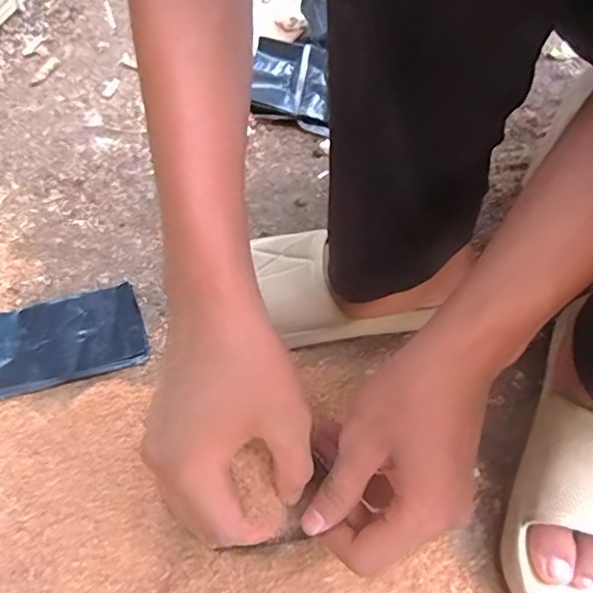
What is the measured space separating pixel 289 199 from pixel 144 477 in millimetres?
329

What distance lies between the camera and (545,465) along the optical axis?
392mm

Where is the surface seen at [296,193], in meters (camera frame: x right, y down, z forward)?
(0.000, -0.114, 0.610)

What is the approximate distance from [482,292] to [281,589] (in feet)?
0.750

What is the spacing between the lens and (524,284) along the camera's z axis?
10.35 inches

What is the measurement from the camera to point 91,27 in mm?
746

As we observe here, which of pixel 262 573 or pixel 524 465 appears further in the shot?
pixel 524 465

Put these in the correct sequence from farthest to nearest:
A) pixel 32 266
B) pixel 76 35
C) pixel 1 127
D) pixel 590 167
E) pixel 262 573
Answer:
pixel 76 35
pixel 1 127
pixel 32 266
pixel 262 573
pixel 590 167

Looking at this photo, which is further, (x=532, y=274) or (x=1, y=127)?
(x=1, y=127)

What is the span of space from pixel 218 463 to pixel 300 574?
14.7cm

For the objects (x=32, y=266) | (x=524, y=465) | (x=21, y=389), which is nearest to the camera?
(x=524, y=465)

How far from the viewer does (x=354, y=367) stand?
1.603 ft

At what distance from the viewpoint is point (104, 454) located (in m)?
0.422

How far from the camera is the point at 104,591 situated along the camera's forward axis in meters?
0.351

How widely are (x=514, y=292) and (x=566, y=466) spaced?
186 mm

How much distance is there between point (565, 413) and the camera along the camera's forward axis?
1.337 ft

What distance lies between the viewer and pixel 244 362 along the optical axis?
0.271 meters

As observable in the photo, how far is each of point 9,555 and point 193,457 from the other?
0.693 ft

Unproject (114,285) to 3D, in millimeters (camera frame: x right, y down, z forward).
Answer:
(-179, -11, 535)

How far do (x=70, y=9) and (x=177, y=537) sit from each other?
712 mm

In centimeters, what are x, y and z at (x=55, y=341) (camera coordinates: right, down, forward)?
(-21.4, 4.0, 48.1)

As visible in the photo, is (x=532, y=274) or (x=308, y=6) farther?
(x=308, y=6)

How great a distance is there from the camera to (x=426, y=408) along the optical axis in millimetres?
265
